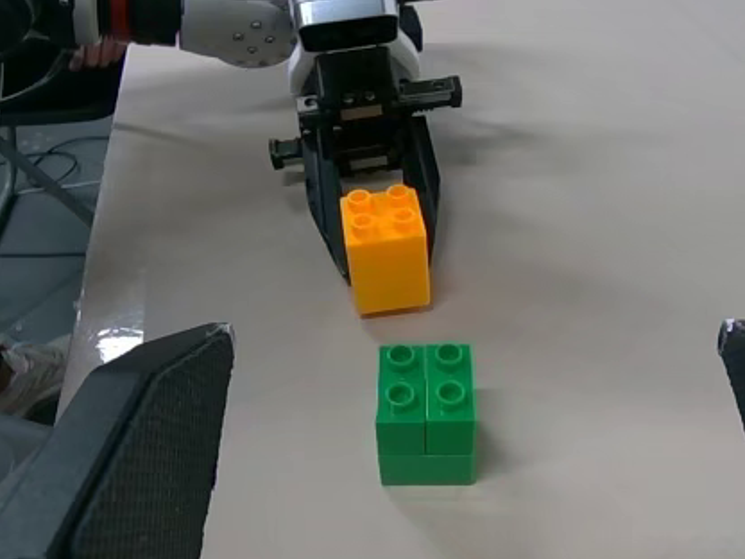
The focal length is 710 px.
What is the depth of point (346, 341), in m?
0.285
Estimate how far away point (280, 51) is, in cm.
36.6
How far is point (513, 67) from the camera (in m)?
0.441
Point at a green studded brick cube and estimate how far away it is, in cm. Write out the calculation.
Pixel: (402, 414)
Opposite edges: (401, 344), (401, 454)
Apparent span = 454 − 344 = 110 px
Physical span ≈ 3.5 cm
Distance from the camera = focal length × physical span ÷ apparent span = 710 × 3.5 ÷ 110 = 22.6 cm
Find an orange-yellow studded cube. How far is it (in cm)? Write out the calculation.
Pixel: (385, 232)
Opposite edges: (379, 194), (394, 310)
Apparent span = √((394 − 379)² + (310 − 194)²) = 117 px
Physical span ≈ 4.7 cm
Distance from the camera = focal length × physical span ÷ apparent span = 710 × 4.7 ÷ 117 = 28.5 cm
